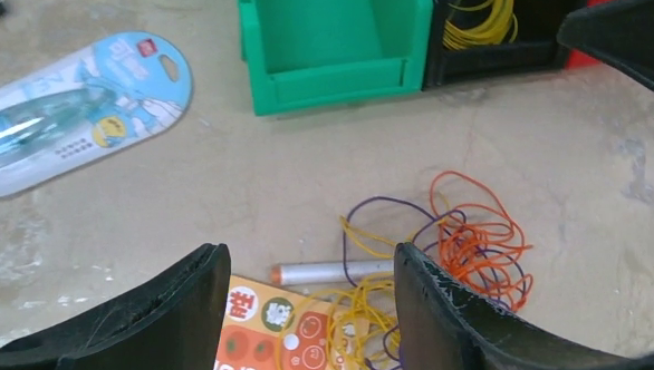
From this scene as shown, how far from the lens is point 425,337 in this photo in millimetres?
99

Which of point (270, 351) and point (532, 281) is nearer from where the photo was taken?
point (270, 351)

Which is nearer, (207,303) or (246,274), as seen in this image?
(207,303)

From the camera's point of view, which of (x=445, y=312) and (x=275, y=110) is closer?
(x=445, y=312)

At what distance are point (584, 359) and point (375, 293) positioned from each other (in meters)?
0.28

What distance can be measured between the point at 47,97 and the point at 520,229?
13.71 inches

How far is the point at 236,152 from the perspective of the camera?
343 mm

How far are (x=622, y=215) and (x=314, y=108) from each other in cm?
26.4

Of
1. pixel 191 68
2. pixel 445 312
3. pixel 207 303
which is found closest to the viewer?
pixel 445 312

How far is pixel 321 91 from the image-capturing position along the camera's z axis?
0.32 metres

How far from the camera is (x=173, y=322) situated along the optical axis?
96 millimetres

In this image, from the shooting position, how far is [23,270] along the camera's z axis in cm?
30.9

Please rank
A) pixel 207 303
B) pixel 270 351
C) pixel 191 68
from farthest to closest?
pixel 191 68, pixel 270 351, pixel 207 303

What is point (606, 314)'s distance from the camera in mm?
366

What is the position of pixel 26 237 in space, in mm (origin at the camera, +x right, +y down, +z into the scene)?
(-194, 34, 312)

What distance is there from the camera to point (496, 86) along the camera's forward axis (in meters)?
0.39

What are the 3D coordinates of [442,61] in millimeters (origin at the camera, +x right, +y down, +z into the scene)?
(80, -86, 330)

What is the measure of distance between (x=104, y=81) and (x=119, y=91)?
0.042 feet

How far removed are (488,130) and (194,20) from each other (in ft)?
0.79

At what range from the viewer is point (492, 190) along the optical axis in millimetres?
369

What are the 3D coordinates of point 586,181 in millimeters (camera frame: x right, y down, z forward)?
(211, -3, 384)

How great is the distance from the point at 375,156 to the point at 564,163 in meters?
0.16

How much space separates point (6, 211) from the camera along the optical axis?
0.31m
